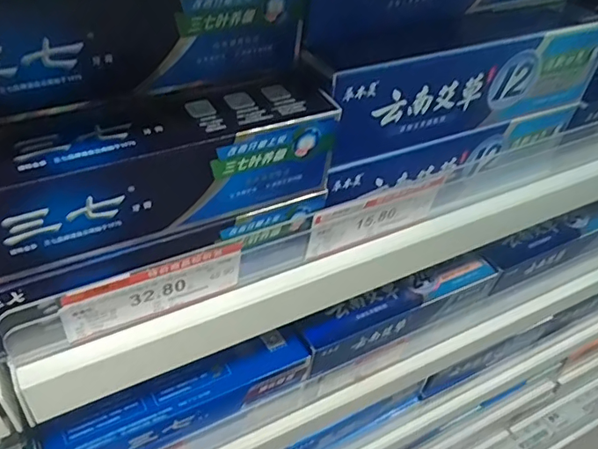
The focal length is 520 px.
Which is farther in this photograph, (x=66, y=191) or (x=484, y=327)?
(x=484, y=327)

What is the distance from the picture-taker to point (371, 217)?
1.120 ft

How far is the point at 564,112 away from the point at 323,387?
30.7 centimetres

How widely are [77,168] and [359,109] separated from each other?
0.16m

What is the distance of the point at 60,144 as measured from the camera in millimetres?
220

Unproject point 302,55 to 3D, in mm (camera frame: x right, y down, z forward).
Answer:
(1, -94, 294)

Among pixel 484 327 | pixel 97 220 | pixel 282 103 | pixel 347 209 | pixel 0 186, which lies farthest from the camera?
pixel 484 327

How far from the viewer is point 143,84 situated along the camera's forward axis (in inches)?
9.83

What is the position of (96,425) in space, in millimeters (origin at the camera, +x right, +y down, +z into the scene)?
(-154, 153, 372)

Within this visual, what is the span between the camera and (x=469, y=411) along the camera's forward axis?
957mm

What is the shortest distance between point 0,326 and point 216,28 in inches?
7.05

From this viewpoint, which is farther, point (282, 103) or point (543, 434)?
point (543, 434)

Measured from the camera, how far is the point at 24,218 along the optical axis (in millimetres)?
210

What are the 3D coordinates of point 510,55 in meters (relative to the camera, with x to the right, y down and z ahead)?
(0.126, -0.102, 0.334)

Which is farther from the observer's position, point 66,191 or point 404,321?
point 404,321

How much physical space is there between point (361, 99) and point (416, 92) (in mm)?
37

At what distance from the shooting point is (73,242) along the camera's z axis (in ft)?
0.76

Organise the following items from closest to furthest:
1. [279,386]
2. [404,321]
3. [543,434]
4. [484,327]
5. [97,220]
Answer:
[97,220], [279,386], [404,321], [484,327], [543,434]

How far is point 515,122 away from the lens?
0.38 meters

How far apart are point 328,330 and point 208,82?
0.27m

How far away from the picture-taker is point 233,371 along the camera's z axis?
431 mm

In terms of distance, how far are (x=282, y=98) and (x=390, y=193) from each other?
101 millimetres

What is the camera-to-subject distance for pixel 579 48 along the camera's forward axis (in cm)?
36.3
